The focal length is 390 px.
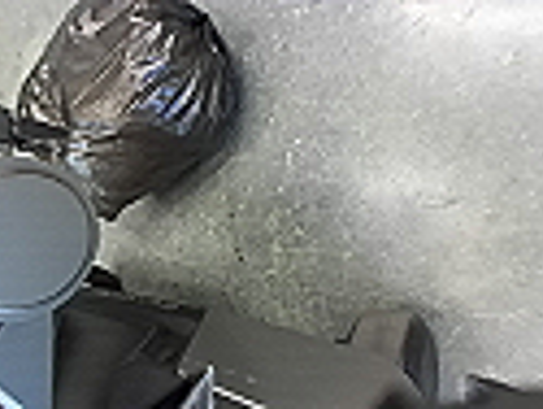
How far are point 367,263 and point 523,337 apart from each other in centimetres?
18.3

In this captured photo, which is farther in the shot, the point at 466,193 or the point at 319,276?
the point at 319,276

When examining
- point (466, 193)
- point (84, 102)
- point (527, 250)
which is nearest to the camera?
point (527, 250)

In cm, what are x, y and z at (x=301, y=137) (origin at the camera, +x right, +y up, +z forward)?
(4.3, 9.5, 55.2)

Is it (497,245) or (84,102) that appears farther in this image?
(84,102)

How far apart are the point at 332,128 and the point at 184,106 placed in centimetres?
19.6

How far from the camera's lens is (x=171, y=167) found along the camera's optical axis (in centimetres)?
57.6

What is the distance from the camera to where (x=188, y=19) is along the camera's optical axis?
1.616ft

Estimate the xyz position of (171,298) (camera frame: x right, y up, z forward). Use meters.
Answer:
(-0.175, -0.164, 0.695)

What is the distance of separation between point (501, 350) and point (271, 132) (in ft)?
1.305

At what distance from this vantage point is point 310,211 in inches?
21.41

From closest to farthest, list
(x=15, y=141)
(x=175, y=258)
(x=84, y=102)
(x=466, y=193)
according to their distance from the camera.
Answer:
1. (x=466, y=193)
2. (x=84, y=102)
3. (x=15, y=141)
4. (x=175, y=258)

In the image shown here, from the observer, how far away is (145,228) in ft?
2.413

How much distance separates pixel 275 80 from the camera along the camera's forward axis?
0.577 metres

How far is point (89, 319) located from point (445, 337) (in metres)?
0.415

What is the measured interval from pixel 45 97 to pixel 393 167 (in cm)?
47.1

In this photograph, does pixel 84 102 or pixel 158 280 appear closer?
pixel 84 102

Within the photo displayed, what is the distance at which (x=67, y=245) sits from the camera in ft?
1.035

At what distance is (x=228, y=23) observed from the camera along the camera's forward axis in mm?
629

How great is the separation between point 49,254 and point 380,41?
43.6 centimetres

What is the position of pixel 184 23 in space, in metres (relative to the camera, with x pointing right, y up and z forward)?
(-0.107, 0.224, 0.489)

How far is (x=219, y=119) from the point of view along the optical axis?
547 mm

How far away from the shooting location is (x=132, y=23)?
0.481 metres
